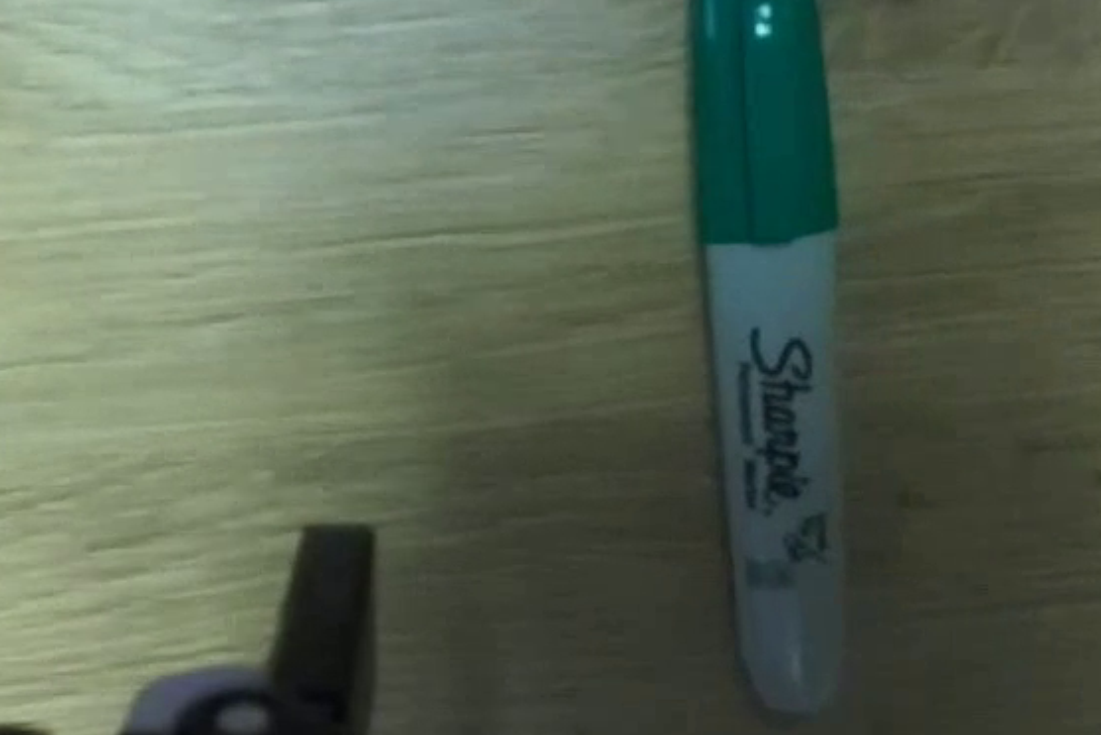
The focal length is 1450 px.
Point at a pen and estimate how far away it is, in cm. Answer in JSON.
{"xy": [761, 143], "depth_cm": 23.8}
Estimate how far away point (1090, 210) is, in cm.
26.1
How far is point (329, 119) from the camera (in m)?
0.25
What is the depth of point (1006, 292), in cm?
26.4
